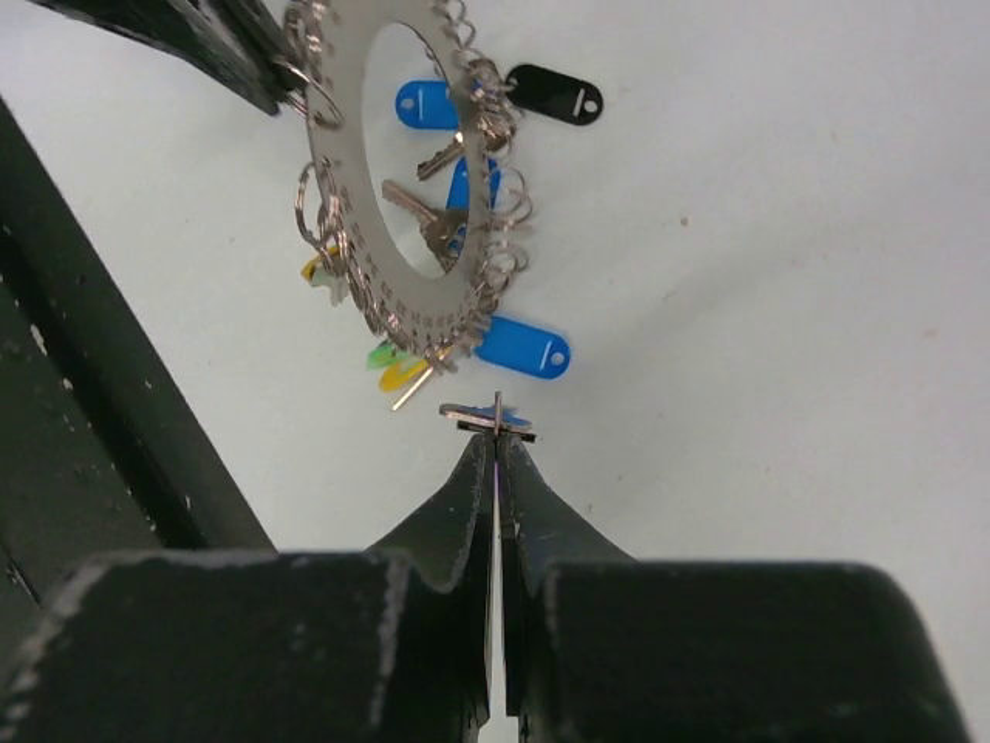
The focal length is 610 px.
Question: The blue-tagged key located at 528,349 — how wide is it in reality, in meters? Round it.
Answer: I'd put it at 0.02 meters.

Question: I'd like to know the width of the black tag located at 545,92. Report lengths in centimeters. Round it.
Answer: Somewhere near 2 centimeters.

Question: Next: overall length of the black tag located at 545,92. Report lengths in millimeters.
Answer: Roughly 49 millimeters at its longest.

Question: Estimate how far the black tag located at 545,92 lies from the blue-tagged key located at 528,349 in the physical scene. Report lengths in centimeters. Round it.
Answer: I get 13 centimeters.

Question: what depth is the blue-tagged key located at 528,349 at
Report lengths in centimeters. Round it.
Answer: The camera is 29 centimeters from the blue-tagged key located at 528,349.

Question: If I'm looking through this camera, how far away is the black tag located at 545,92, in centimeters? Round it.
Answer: Around 29 centimeters.

